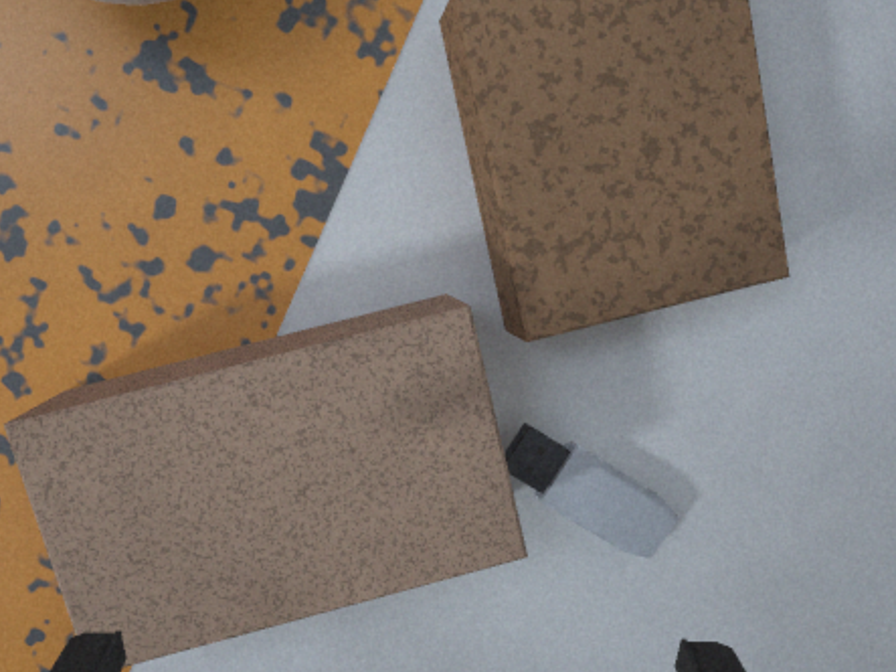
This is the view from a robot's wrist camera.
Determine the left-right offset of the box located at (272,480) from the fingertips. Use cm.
2.5 centimetres left
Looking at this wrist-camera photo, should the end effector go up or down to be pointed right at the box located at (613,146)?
up
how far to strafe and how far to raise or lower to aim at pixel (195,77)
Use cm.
4.5 centimetres left and 6.7 centimetres up
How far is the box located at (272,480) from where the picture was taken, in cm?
roughly 13.7 centimetres
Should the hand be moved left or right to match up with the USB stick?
right
